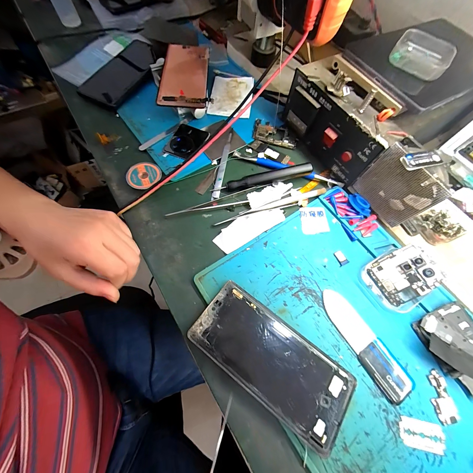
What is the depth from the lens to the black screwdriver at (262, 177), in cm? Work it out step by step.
Edges: (221, 188), (312, 167)
True size across the line of sight ≈ 13.1 cm
Size in pixels = sqrt((312 - 221)^2 + (188 - 167)^2) = 93 px
Focal length ≈ 210 px
Depth = focal length * true size / size in pixels = 210 * 13.1 / 93 = 29.6 cm
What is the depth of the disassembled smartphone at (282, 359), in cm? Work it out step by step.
Edges: (204, 310), (342, 421)
True size across the line of sight ≈ 18.1 cm
Size in pixels = sqrt((342 - 204)^2 + (421 - 310)^2) = 177 px
Depth = focal length * true size / size in pixels = 210 * 18.1 / 177 = 21.5 cm
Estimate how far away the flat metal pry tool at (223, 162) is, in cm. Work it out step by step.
Edges: (230, 132), (214, 200)
True size across the line of sight ≈ 10.3 cm
Size in pixels = sqrt((230 - 214)^2 + (200 - 132)^2) = 70 px
Depth = focal length * true size / size in pixels = 210 * 10.3 / 70 = 30.9 cm
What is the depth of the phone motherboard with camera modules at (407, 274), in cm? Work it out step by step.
Edges: (375, 295), (426, 252)
True size across the line of sight ≈ 8.0 cm
Size in pixels = sqrt((426 - 375)^2 + (295 - 252)^2) = 67 px
Depth = focal length * true size / size in pixels = 210 * 8.0 / 67 = 25.1 cm
